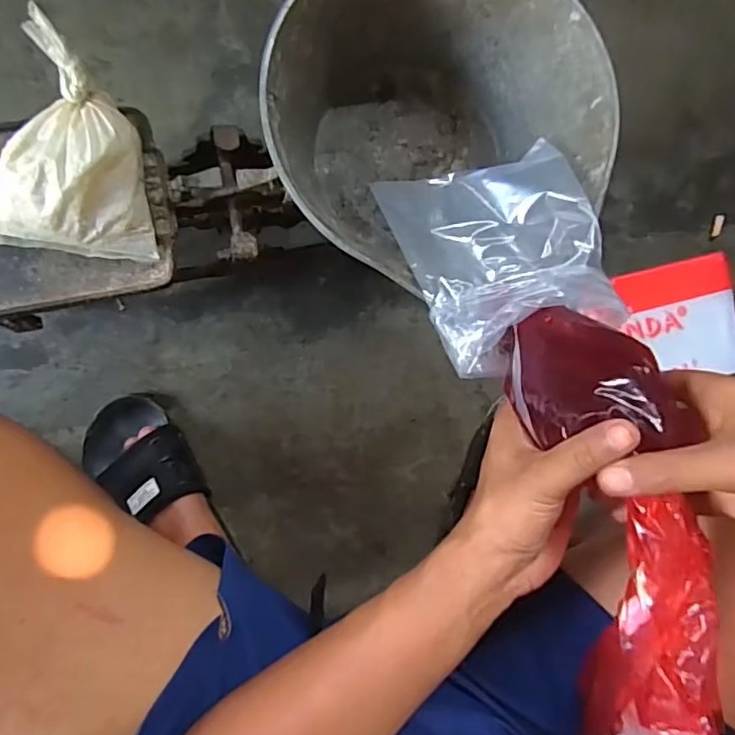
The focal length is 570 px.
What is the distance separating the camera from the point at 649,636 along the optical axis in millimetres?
336

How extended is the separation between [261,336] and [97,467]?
0.747 feet

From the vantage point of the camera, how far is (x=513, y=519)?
0.330m

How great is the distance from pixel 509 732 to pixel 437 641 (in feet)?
0.454

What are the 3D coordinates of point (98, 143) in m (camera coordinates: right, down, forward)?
(-0.207, -0.172, 0.415)

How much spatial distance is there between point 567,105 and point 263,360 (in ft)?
1.271

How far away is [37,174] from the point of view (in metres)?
0.410

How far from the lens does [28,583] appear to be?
28.0 centimetres

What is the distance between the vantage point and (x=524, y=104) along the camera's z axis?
1.571 ft

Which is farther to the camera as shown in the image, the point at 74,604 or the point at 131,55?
the point at 131,55

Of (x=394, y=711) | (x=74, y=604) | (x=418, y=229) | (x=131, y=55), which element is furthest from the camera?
(x=131, y=55)

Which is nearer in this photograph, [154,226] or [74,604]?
[74,604]

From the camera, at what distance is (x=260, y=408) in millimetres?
654

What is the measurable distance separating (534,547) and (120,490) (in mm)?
412

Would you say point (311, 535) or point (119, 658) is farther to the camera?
point (311, 535)

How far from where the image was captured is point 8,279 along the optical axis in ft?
1.491

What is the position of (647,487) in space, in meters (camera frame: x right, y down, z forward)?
(0.136, 0.058, 0.298)

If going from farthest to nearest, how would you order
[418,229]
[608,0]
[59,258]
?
1. [608,0]
2. [59,258]
3. [418,229]

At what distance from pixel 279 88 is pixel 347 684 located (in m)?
0.376

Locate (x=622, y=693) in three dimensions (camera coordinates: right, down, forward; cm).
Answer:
(14.4, 18.6, 35.2)

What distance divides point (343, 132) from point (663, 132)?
1.595 ft

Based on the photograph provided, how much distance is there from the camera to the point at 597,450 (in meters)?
0.305

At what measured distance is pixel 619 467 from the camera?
305mm
